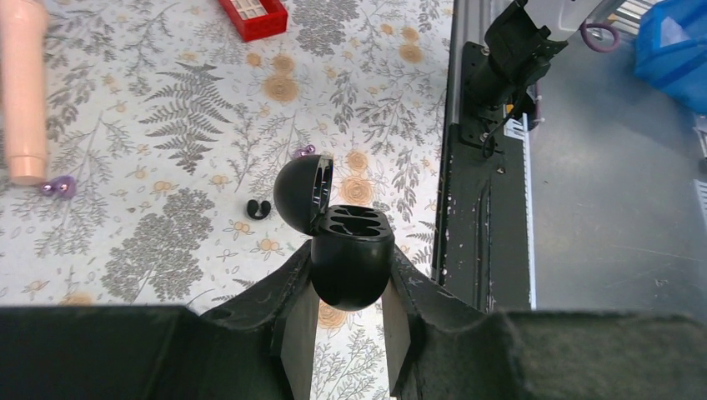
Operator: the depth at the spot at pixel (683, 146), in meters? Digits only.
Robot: 0.646
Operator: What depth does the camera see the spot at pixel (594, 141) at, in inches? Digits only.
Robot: 23.2
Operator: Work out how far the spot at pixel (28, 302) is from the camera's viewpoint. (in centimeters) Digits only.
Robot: 32.3
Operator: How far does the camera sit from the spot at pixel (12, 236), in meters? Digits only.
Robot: 0.338
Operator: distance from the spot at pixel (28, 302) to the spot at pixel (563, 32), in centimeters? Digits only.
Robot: 60.9
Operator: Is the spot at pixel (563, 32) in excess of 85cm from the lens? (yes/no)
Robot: No
